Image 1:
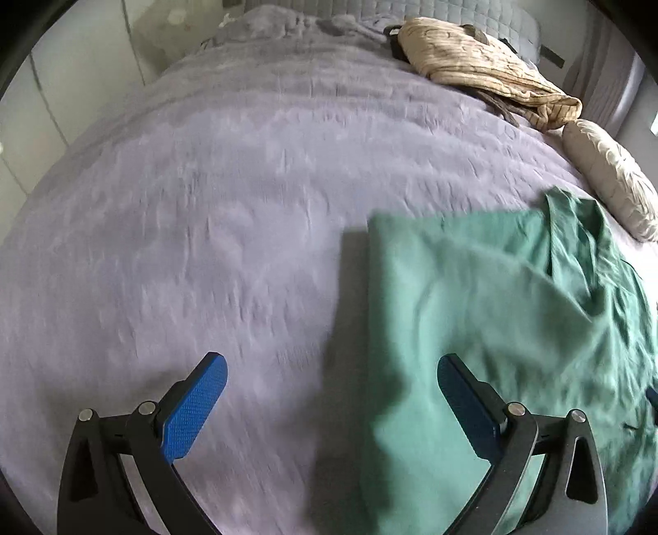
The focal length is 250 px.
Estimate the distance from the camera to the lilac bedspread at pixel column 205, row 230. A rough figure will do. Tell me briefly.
169 millimetres or so.
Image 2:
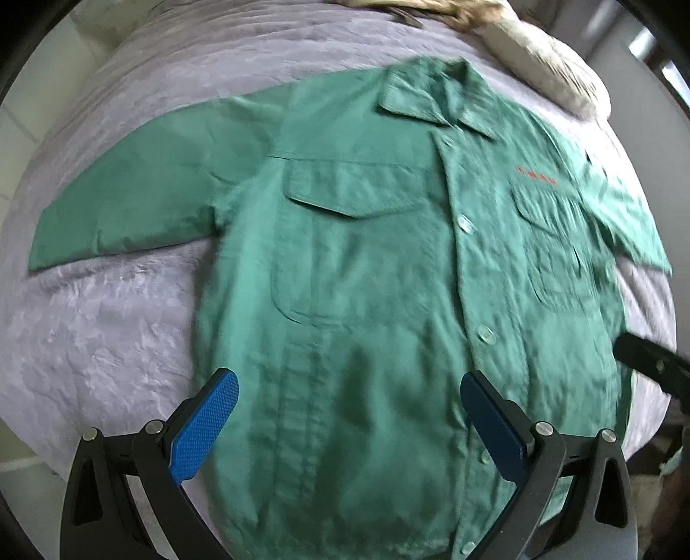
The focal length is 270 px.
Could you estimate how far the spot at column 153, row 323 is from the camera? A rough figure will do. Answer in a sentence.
It's roughly 203 millimetres from the lens.
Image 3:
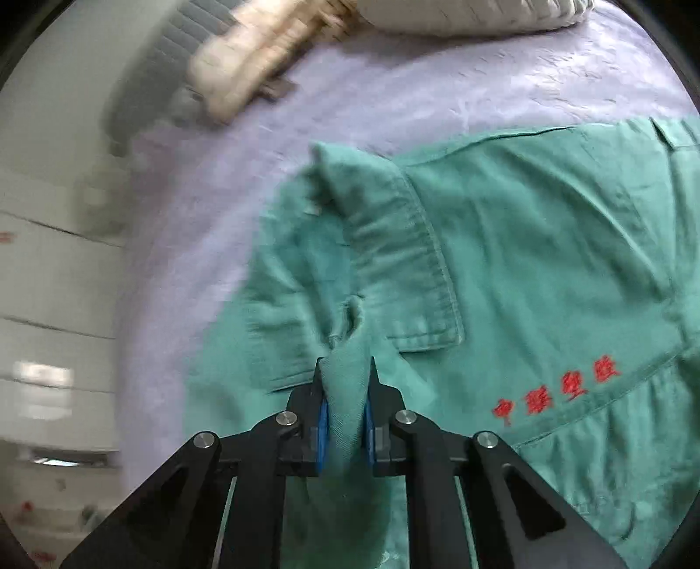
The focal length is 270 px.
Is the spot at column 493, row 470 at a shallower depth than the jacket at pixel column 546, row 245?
yes
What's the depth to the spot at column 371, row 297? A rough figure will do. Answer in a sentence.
The spot at column 371, row 297 sits about 173 millimetres away.
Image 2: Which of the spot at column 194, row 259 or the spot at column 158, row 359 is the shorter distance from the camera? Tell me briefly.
Looks like the spot at column 158, row 359.
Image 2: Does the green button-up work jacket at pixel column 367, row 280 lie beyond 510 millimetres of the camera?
no
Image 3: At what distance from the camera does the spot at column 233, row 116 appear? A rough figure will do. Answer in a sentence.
The camera is 411 millimetres from the spot at column 233, row 116.
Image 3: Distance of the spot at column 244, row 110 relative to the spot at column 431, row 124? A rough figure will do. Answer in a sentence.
It comes to 418 millimetres.
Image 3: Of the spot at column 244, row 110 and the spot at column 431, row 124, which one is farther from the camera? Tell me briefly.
Looks like the spot at column 244, row 110.
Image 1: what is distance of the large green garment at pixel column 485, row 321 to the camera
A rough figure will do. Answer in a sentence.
I'd estimate 146 millimetres.
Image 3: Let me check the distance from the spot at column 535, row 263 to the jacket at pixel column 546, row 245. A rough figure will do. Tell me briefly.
~13 millimetres
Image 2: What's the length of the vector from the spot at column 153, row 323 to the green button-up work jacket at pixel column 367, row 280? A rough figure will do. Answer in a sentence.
I get 204 millimetres.
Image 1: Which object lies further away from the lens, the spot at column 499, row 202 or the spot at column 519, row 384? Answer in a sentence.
The spot at column 499, row 202 is further.
